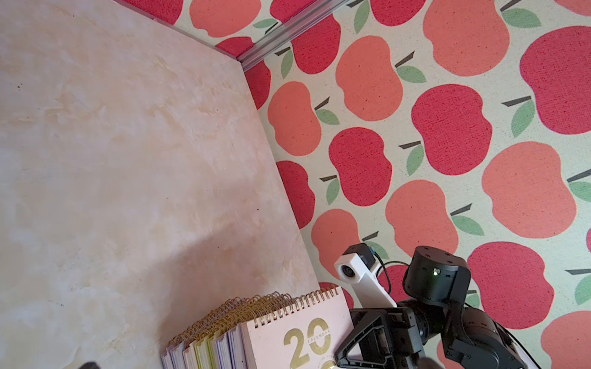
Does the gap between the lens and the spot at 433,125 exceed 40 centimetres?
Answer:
yes
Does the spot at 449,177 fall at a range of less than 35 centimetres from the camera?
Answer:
no
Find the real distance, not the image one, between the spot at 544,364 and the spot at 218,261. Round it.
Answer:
75 centimetres
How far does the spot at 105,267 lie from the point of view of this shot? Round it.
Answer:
29 centimetres
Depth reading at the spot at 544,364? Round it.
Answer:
73 centimetres
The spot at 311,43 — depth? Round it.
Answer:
82 centimetres
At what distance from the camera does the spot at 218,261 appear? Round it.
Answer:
45 centimetres
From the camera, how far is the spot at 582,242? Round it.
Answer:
68 centimetres
